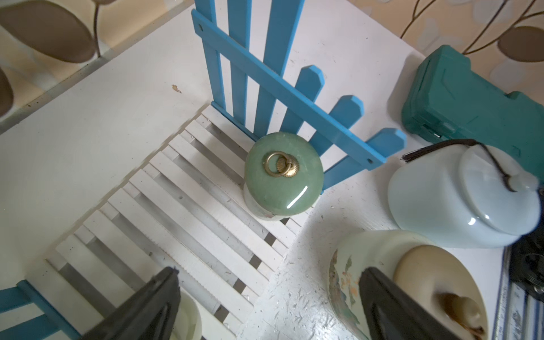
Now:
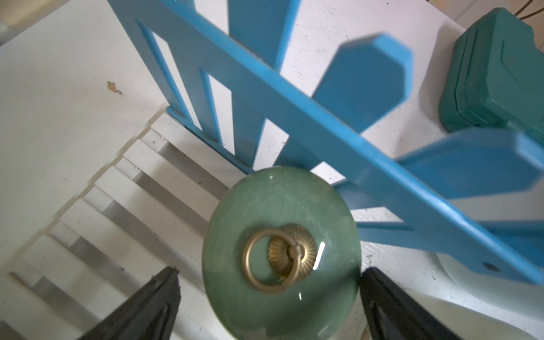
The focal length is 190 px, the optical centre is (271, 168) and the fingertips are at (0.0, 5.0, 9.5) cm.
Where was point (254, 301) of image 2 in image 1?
[268, 180]
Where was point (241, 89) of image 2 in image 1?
[265, 85]
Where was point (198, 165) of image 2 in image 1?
[230, 138]
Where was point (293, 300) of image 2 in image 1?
[285, 182]
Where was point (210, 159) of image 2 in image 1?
[237, 135]
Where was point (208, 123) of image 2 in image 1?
[238, 111]
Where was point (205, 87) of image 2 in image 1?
[244, 84]
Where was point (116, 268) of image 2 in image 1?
[183, 193]
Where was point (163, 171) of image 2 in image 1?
[208, 139]
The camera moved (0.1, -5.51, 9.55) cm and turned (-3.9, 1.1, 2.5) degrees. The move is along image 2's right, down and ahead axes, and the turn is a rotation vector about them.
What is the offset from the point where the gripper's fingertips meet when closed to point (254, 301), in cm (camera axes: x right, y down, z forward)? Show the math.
Same point in image 1: (268, 180)
Lens distortion: small
With the camera's turn undone = (268, 180) rotated by (3.9, -1.1, -2.5) degrees = (265, 167)
Disparity in y = 167 − 301 = -134 px
Pixels from centre = 167 − 168 = -1 px
Depth = (focal length × move down − pixels from centre × move ahead) ÷ disparity = (190 × (-5.51) − (-1) × 9.55) ÷ (-134) = (-1046.9 − (-9.55)) ÷ (-134) = -1037.35 ÷ (-134) = 7.7 cm
Right of the camera ≈ -0.7 cm
Down from the camera ≈ 5.1 cm
From the fingertips = (right, down, depth) − fingertips = (-0.7, 5.1, 7.7) − (0.0, 5.0, 9.5) = (-0.7, 0.1, -1.8) cm
Would closing now pinch that exact spot? yes
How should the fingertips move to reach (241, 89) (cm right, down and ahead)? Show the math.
Same point in image 1: (265, 85)
Lens distortion: small, but non-square pixels can throw off triangulation
Estimated depth ≈ 7.5 cm
Right of the camera = (x − centre x) × depth ÷ focal length = (241 − 271) × 7.5 ÷ 190 = -1.2 cm
Down from the camera = (y − centre y) × depth ÷ focal length = (89 − 168) × 7.5 ÷ 190 = -3.1 cm
From the fingertips = (right, down, depth) − fingertips = (-1.2, -3.1, 7.5) − (0.0, 5.0, 9.5) = (-1.2, -8.1, -2.0) cm
Would closing now pinch that exact spot? no
